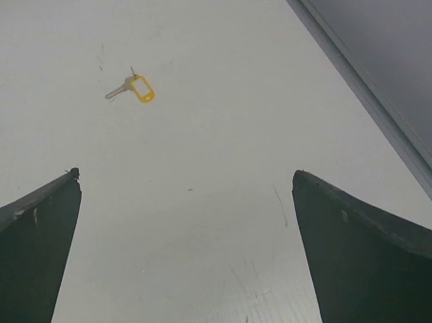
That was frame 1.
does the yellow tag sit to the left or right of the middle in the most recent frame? left
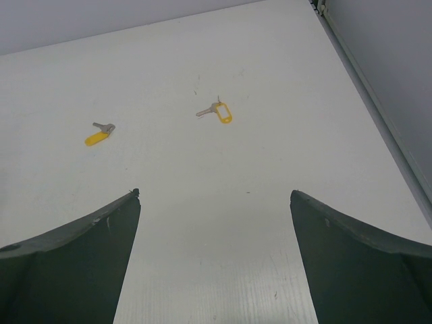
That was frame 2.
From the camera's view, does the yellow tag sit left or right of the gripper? left
